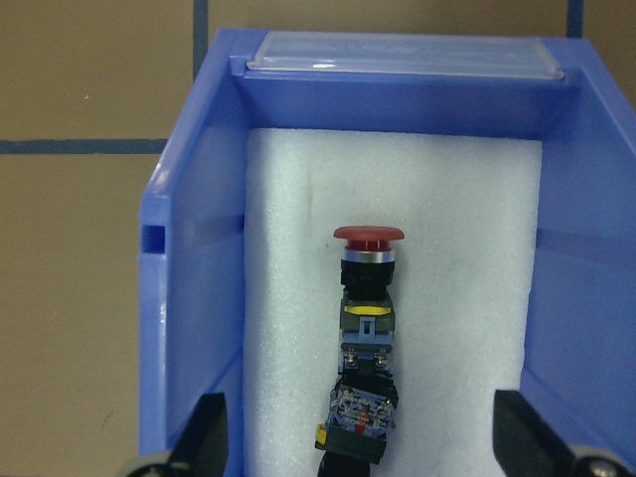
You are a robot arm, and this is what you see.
Is it the case that the point at (30, 22) is closer to the camera than the point at (232, 256)? True or false? -> False
What is the depth value of the point at (247, 199) in cm? No need to be exact. Spell it out. -> Twenty-eight centimetres
The point at (471, 367): more than 60 centimetres from the lens or not? True or false? -> False
Could you figure out which of the point at (455, 441) and the point at (273, 74) is farther away? -> The point at (455, 441)
depth of the point at (535, 396)
Measure in cm. No need to be exact. Spell it out. -> Twenty-six centimetres
From the point at (232, 256), how far is the point at (535, 396) in cm? No need to be exact. Spell it out. -> Nineteen centimetres
Using depth, how far is the point at (455, 441) from the point at (247, 199) in cm? No need to be exact. Spell it out. -> Nineteen centimetres
